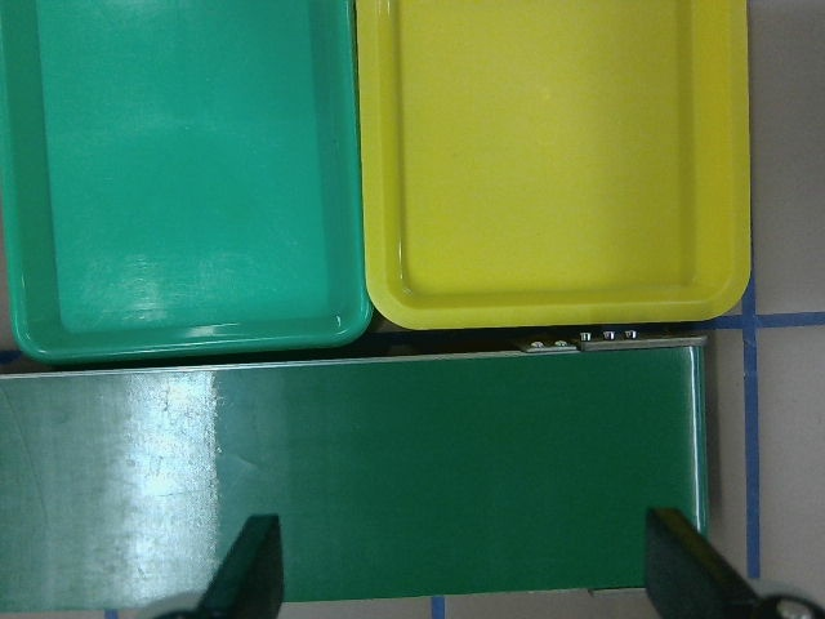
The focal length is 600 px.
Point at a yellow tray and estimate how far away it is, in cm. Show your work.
Location: (554, 145)
Edges: (364, 163), (748, 163)
Span in pixels = 748 - 364 = 384 px
Actual span ~ 26.3 cm
Distance from the camera = focal length * actual span / span in pixels = 600 * 26.3 / 384 = 41.1 cm
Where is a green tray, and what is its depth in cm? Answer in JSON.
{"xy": [182, 173], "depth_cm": 43.5}
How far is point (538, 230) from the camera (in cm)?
43.7
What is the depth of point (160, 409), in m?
0.38
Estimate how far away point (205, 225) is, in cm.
43.7
